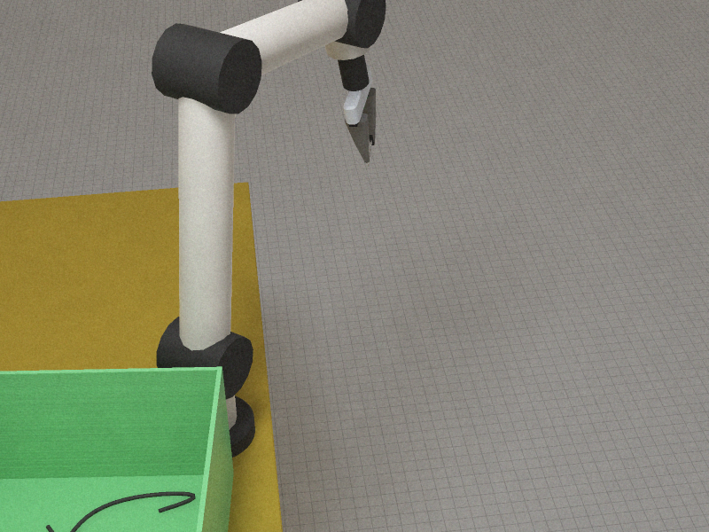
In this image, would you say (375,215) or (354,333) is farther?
(375,215)

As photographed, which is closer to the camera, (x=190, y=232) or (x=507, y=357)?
(x=190, y=232)

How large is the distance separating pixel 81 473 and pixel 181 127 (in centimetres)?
59.2

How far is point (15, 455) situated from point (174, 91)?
637 millimetres

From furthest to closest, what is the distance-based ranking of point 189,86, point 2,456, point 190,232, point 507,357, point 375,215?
point 375,215 → point 507,357 → point 2,456 → point 190,232 → point 189,86

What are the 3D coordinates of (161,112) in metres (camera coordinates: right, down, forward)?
(-0.743, -0.593, 4.412)

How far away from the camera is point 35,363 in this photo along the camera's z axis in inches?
80.12

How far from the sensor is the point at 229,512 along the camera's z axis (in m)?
1.736

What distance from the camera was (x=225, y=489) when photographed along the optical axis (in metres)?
1.695

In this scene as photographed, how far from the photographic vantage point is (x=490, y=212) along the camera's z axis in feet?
12.478

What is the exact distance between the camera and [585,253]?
3.604 m

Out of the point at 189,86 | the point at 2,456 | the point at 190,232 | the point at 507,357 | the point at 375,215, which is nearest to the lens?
the point at 189,86

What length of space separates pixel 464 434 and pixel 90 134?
6.740 feet

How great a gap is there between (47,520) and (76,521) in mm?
45

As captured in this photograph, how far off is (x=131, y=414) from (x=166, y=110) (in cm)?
284.7

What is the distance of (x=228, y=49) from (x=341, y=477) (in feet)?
5.127

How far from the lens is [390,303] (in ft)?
11.181

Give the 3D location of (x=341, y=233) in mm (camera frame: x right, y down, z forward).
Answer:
(-42, -105, 3714)

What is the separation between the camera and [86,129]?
4.312 metres

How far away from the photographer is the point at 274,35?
1651 millimetres

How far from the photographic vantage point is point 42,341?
2.085 m

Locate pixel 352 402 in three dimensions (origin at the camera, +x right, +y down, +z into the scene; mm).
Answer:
(-6, 364, 3061)
